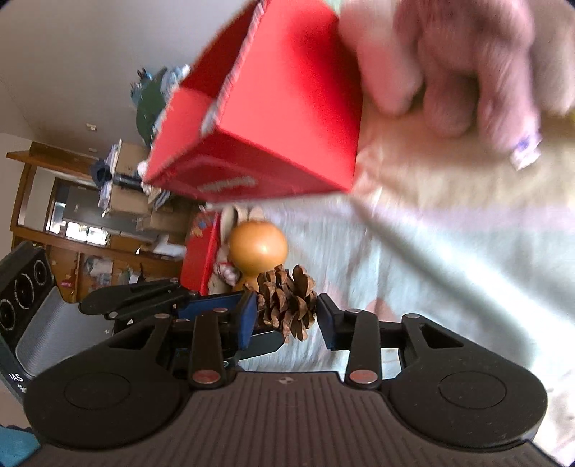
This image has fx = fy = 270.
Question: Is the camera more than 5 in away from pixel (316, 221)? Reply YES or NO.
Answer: YES.

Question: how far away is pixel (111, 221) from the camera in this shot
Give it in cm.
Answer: Roughly 312.5 cm.

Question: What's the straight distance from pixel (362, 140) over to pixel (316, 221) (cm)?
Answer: I get 8.2 cm.

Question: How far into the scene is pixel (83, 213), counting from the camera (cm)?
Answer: Depth: 280.3 cm.

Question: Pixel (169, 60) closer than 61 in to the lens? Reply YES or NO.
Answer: YES.

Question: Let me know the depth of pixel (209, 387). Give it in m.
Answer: About 0.052 m.

